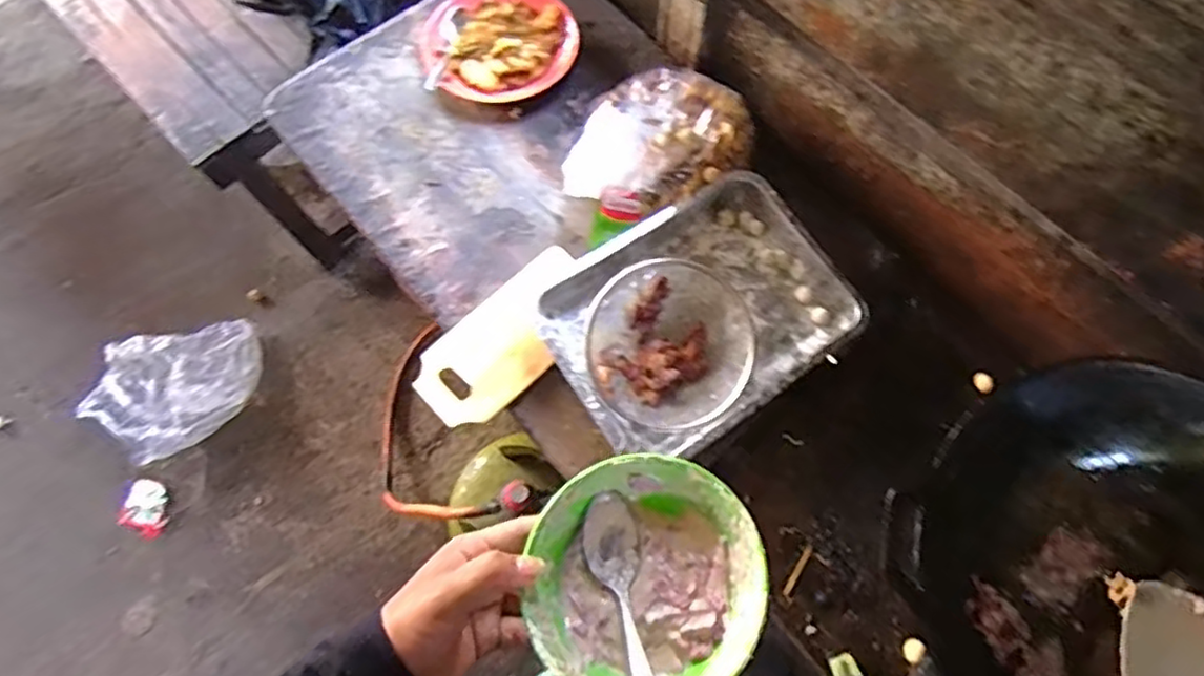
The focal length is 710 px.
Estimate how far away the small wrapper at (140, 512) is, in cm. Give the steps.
Endpoints: (144, 478), (144, 537)
True size ≈ 10.8 cm
Apparent size = 537 − 478 = 59 px
Depth = focal length × true size ÷ apparent size = 710 × 10.8 ÷ 59 = 130.0 cm
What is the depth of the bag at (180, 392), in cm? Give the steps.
Endpoints: (75, 416), (262, 357)
True size ≈ 37.1 cm
Apparent size = √((262 − 75)² + (416 − 357)²) = 196 px
Depth = focal length × true size ÷ apparent size = 710 × 37.1 ÷ 196 = 134.4 cm
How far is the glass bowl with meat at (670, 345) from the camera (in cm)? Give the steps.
Endpoints: (670, 258), (670, 432)
True size ≈ 20.1 cm
Apparent size = 432 − 258 = 174 px
Depth = focal length × true size ÷ apparent size = 710 × 20.1 ÷ 174 = 82.0 cm
